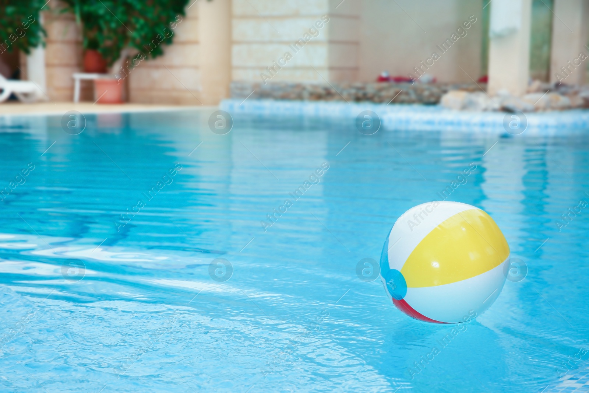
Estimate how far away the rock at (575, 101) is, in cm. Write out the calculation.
Endpoints: (567, 95), (584, 106)
Physical size ~ 37.5 cm
Size in pixels = sqrt((584 - 567)**2 + (106 - 95)**2) = 20 px
Focal length ~ 690 px
Distance from the camera = focal length * physical size / size in pixels = 690 * 37.5 / 20 = 1293.8 cm
